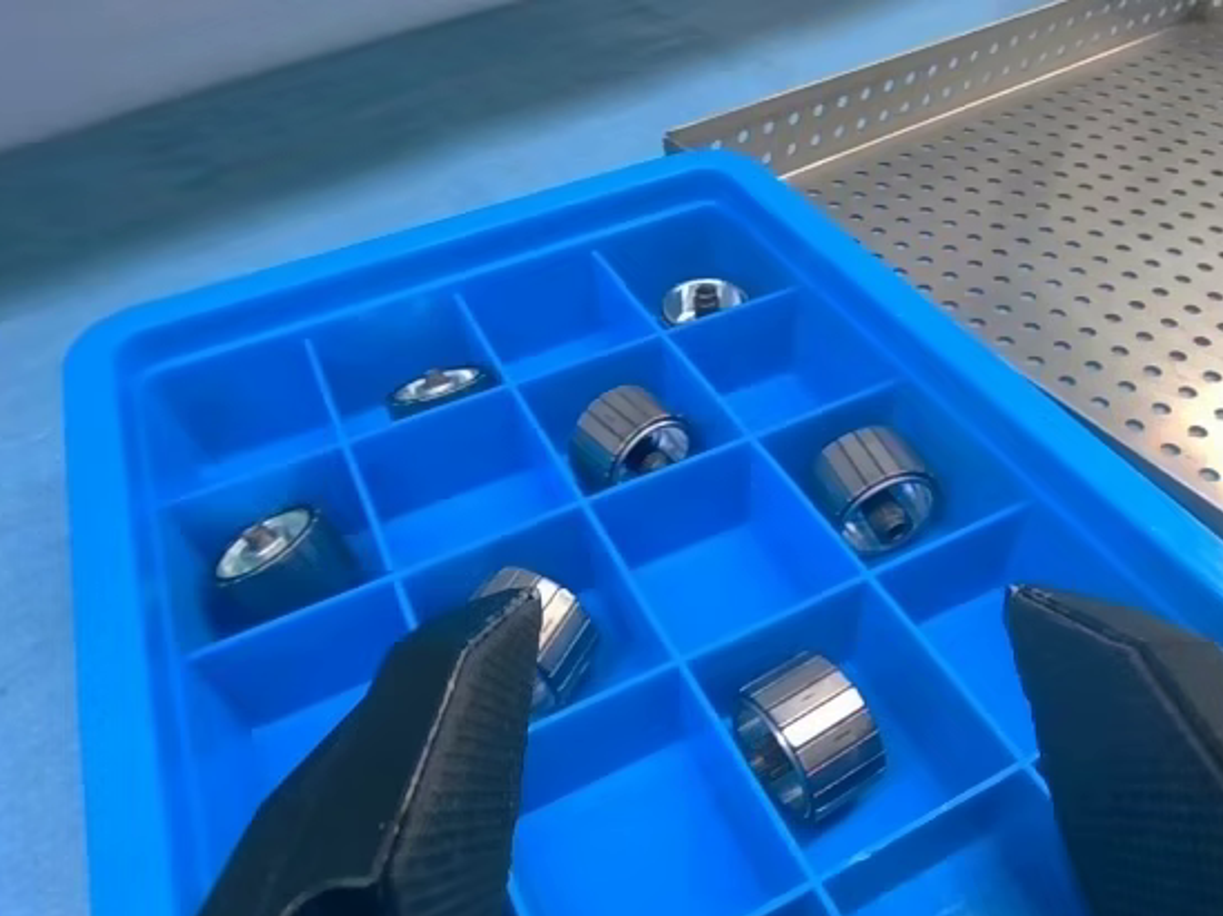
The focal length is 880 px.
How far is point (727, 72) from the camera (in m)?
0.512
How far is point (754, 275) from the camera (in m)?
0.311
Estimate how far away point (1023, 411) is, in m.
0.228
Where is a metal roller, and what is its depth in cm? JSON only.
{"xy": [809, 741], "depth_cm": 19.3}
